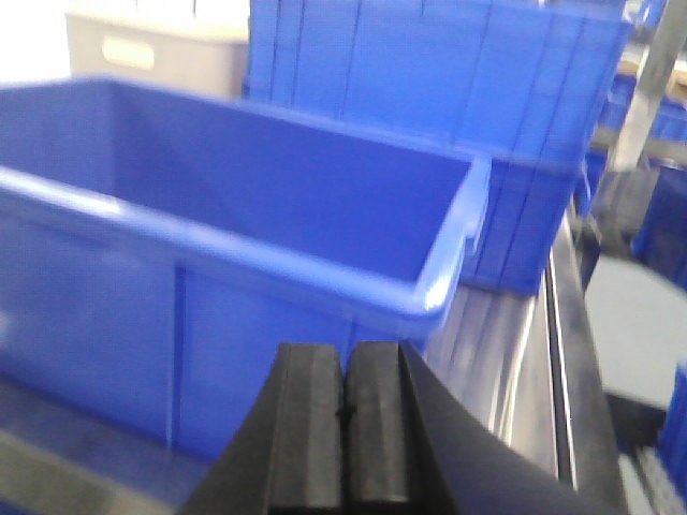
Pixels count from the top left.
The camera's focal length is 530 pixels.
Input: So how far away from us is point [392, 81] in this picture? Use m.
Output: About 0.604 m from the camera.
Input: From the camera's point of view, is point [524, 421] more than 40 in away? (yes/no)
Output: No
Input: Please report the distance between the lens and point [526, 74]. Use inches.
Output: Depth: 22.1 in.
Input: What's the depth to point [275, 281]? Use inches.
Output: It's roughly 10.5 in from the lens.
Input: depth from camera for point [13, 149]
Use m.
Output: Approximately 0.545 m.
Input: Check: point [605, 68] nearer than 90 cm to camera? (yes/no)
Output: Yes
